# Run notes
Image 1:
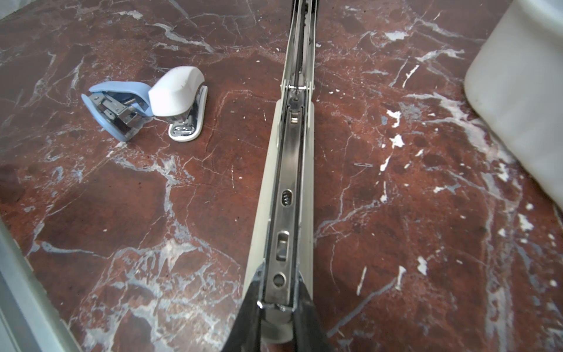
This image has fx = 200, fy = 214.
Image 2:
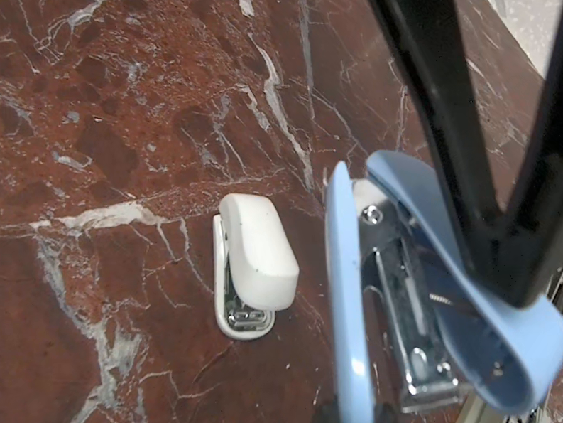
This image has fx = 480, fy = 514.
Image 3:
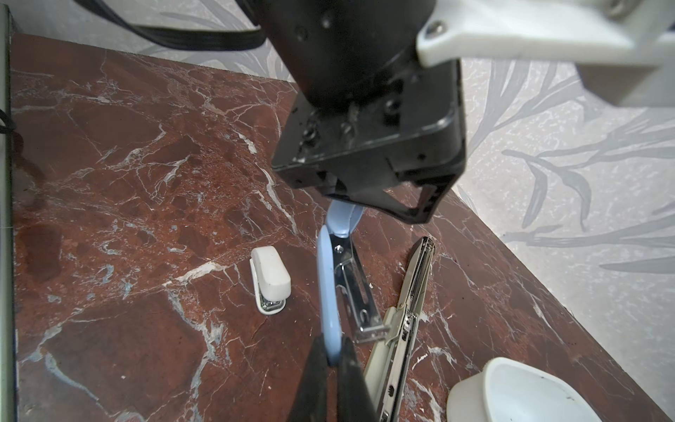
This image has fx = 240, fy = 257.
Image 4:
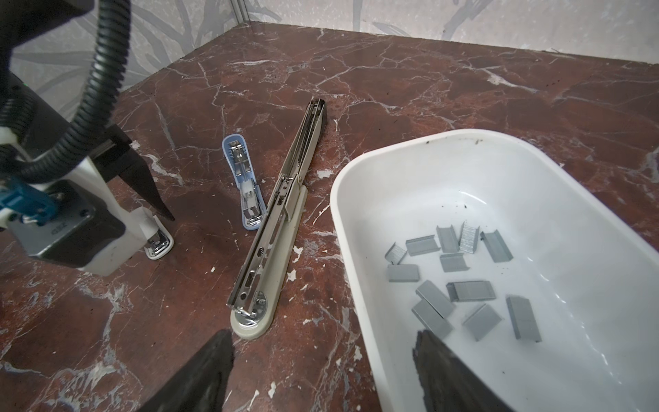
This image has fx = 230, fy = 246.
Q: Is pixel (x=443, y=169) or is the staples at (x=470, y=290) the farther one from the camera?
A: pixel (x=443, y=169)
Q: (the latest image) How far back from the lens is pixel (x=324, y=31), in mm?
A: 545 mm
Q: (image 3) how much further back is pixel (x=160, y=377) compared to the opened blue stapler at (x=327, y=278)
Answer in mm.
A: 77 mm
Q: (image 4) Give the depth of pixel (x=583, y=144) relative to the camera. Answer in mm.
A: 255 mm
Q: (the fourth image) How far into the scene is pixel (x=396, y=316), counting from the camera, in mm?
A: 182 mm
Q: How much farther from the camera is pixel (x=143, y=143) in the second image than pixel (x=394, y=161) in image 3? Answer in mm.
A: 186 mm
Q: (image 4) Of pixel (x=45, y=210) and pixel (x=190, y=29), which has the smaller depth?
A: pixel (x=45, y=210)
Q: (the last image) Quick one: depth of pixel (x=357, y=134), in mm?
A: 320 mm
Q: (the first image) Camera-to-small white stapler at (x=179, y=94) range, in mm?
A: 148 mm
